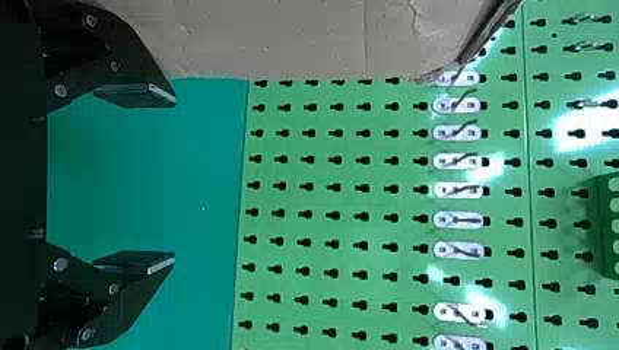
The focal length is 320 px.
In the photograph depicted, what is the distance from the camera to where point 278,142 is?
0.62 meters

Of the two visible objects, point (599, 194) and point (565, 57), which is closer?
point (599, 194)

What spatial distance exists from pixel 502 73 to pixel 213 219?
573 mm

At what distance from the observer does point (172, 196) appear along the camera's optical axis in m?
0.41

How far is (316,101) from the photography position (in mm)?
616

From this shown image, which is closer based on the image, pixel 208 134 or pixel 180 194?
pixel 180 194

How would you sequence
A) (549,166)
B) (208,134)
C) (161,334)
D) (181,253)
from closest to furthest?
(161,334) → (181,253) → (208,134) → (549,166)

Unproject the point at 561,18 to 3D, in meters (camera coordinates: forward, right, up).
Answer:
(0.565, 0.453, 0.290)

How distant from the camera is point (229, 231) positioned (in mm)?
571

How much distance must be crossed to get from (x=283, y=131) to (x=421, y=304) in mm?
405

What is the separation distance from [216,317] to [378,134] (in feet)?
1.41

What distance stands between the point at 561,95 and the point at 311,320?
0.59m

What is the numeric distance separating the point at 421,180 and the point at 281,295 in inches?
13.01

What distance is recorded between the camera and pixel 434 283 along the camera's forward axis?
1.776 feet

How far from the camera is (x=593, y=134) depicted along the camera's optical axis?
0.53 m

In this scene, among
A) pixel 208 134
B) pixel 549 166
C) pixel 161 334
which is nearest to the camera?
pixel 161 334

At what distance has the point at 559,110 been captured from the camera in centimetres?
54.5

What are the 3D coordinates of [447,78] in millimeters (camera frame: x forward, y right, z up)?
(583, 254, 186)

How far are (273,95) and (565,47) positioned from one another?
0.54 metres

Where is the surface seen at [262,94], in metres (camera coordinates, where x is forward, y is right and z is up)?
(0.636, -0.099, 0.170)

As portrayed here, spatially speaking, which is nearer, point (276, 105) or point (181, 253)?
point (181, 253)

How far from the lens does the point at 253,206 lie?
60.7cm

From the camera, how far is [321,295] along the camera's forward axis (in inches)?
22.35
